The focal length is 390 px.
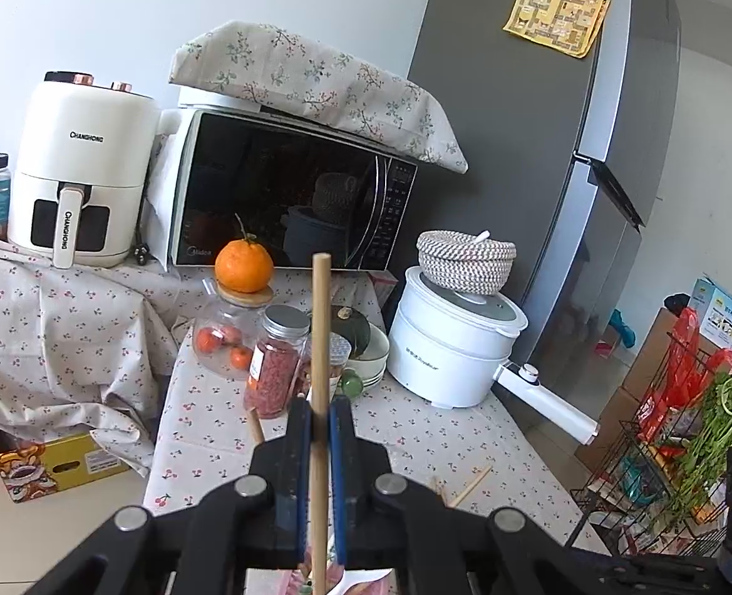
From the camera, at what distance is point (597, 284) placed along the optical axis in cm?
93.0

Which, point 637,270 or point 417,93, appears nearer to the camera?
point 417,93

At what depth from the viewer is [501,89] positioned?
0.776 metres

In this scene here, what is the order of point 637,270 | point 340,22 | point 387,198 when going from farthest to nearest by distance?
point 637,270, point 340,22, point 387,198

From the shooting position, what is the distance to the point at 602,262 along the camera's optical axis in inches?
34.57

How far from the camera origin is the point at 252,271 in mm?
501

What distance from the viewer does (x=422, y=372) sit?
24.58 inches

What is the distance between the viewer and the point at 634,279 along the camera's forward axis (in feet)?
7.725

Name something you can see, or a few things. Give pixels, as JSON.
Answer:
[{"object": "chopstick", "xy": [319, 421]}]

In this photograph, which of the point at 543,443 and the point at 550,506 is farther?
the point at 543,443

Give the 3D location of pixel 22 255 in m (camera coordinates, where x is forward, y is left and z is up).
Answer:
(0.409, 0.514, 0.073)

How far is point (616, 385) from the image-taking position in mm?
2080

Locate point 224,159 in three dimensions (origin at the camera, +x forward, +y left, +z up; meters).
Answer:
(0.513, 0.203, 0.206)

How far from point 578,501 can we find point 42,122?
3.824ft

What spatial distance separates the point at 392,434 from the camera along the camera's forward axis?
21.40 inches

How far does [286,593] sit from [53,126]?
2.034ft

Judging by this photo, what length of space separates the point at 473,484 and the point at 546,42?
0.891 m

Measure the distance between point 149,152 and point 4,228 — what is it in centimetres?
29.3
